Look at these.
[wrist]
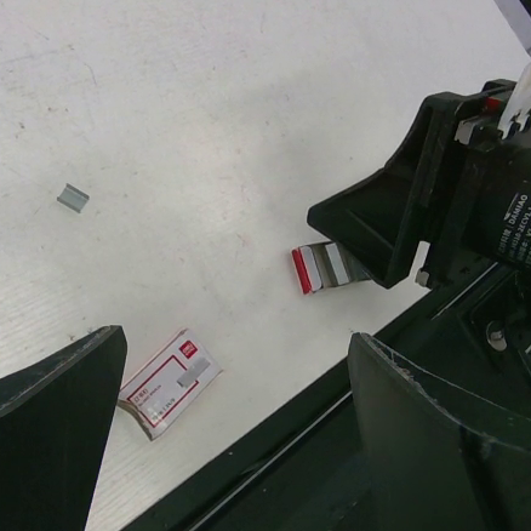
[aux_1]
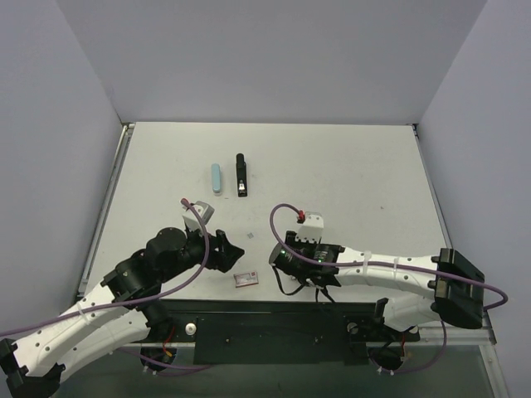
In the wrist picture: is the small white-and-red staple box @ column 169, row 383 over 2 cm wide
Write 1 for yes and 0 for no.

1

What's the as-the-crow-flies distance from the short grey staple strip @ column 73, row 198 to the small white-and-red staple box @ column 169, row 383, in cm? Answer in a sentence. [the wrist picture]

The real-world distance between the short grey staple strip @ column 73, row 198 and the small white-and-red staple box @ column 169, row 383 is approximately 14.4 cm.

